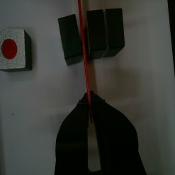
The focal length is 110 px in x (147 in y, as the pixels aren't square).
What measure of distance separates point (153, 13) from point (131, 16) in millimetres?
32

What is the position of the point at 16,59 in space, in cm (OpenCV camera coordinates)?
(-8.5, -2.5, 13.0)

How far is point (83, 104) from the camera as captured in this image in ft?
0.377

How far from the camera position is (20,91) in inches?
5.85

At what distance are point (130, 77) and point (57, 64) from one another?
0.104 meters

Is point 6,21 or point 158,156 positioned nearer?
point 6,21

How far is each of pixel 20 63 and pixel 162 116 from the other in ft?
0.673

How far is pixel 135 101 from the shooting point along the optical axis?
16.0cm

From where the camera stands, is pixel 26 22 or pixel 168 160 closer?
pixel 26 22

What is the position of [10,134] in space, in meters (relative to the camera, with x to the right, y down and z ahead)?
(-0.109, 0.050, 0.152)

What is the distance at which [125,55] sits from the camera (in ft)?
0.506

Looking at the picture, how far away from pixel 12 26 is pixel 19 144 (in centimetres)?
12.2

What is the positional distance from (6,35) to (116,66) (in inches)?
5.56

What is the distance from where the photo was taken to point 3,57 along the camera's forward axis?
0.129 metres

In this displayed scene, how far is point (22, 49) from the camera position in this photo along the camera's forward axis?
5.11 inches

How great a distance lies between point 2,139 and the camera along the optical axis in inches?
5.97

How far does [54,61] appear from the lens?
149mm

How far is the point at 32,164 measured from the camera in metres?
0.156

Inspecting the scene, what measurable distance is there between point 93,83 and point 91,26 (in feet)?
0.194

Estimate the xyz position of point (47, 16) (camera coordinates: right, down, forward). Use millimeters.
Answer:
(-54, -70, 144)
